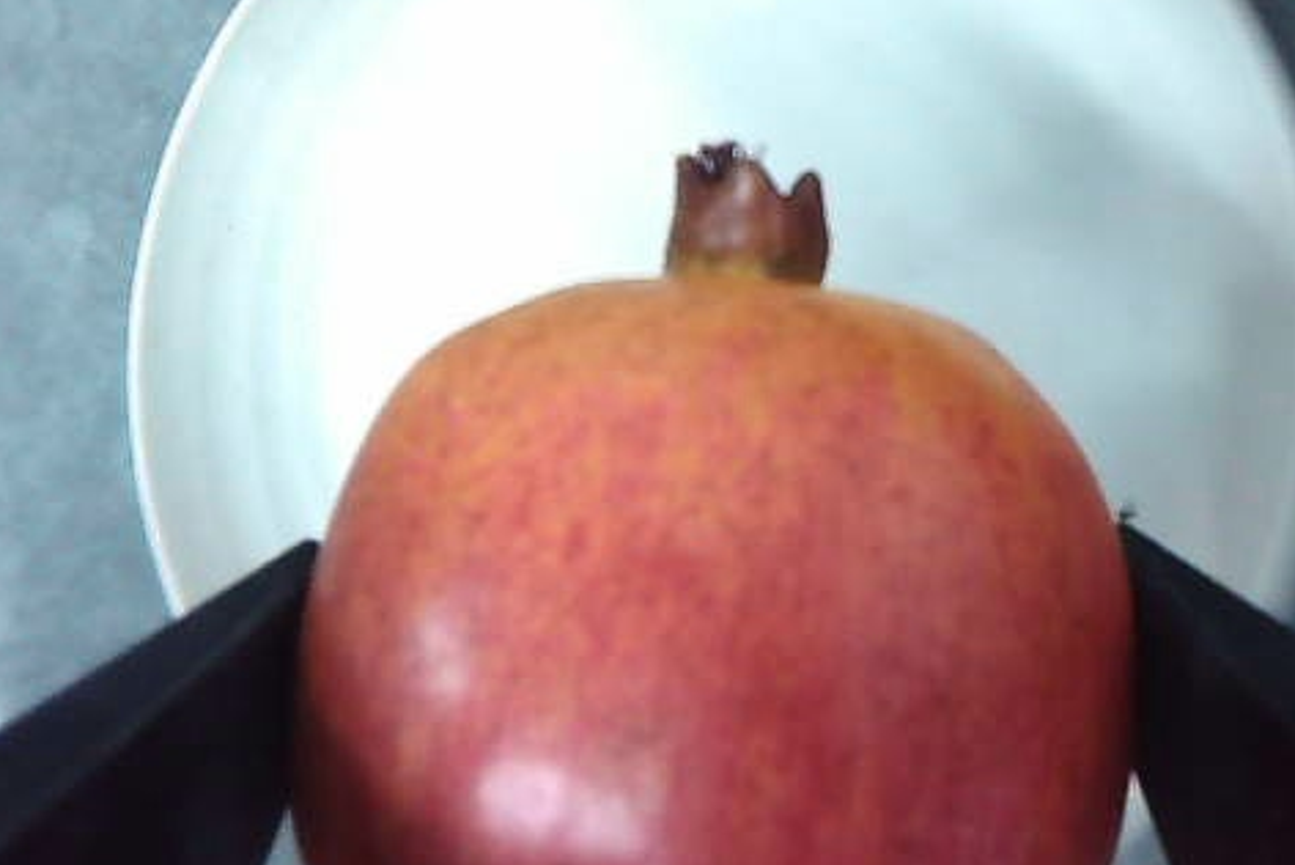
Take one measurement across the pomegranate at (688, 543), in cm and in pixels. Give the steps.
Real size ≈ 6.5 cm
Opposite edges: (325, 543), (1118, 543)
Apparent size = 1118 - 325 = 793 px
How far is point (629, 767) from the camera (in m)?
0.08
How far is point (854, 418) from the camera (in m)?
0.09
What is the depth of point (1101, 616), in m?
0.10
